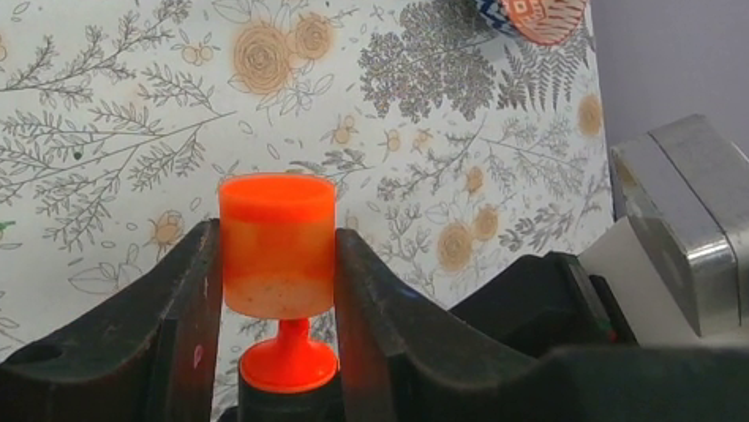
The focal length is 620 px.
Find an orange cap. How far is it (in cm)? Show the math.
Position in the image: (289, 364)
Opposite edges: (259, 388), (316, 342)
Apparent size = sqrt((316 - 259)^2 + (388 - 342)^2) = 73 px
Actual size ≈ 1.9 cm
Distance = focal length * actual size / apparent size = 620 * 1.9 / 73 = 16.1 cm
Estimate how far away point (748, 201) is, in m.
0.136
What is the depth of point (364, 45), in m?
0.423
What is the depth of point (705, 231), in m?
0.136
